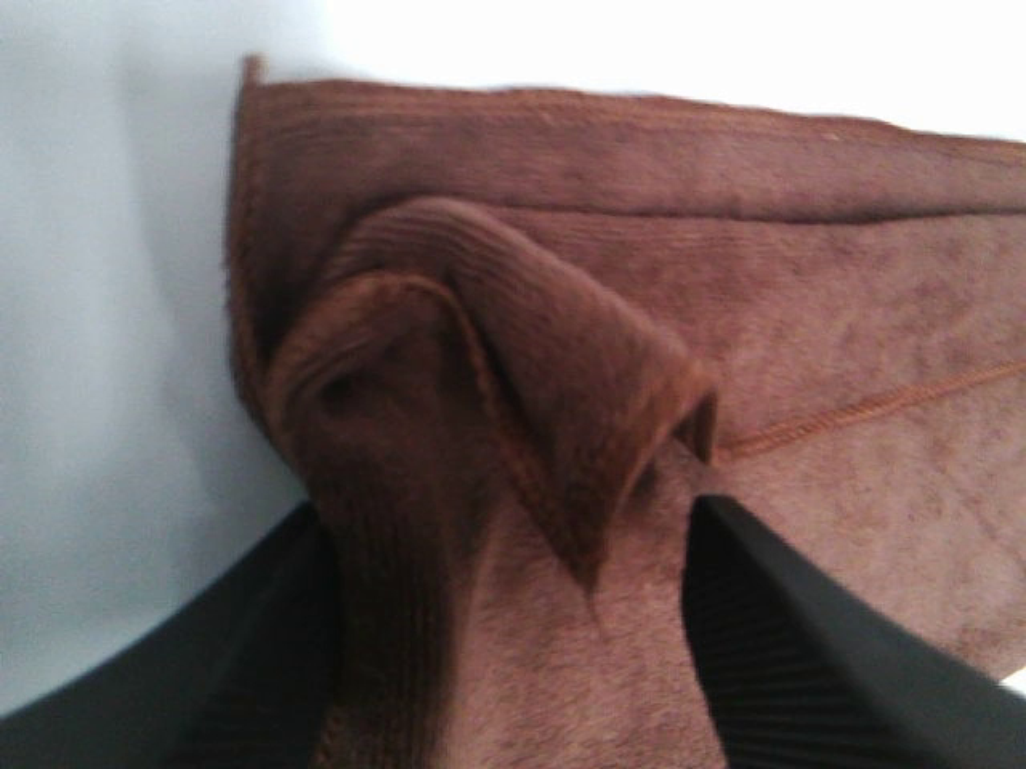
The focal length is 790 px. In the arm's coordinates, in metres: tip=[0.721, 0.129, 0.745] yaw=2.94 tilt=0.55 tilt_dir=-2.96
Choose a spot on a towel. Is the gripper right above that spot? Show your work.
Towel: pixel (529, 386)
Going straight down, the gripper lands at: (488, 542)
Gap right in the picture ~ 0.002 m
Gap up in the picture ~ 0.027 m
Picture right, in the arm's axes = (cos(yaw), sin(yaw)) = (cos(2.94), sin(2.94)) = (-0.980, 0.200)
Picture up, in the arm's axes = (-sin(yaw), cos(yaw)) = (-0.200, -0.980)
Move = gap right * picture right + gap up * picture up = 0.002 * (-0.980, 0.200) + 0.027 * (-0.200, -0.980) = (-0.007, -0.026) m
New position = tip + move = (0.721, 0.129) + (-0.007, -0.026) = (0.714, 0.103) m
Distance to move = sqrt((-0.007)**2 + (-0.026)**2) = 0.027 m
Lined up (within 0.02 m)? 0.027 >= 0.02, so no
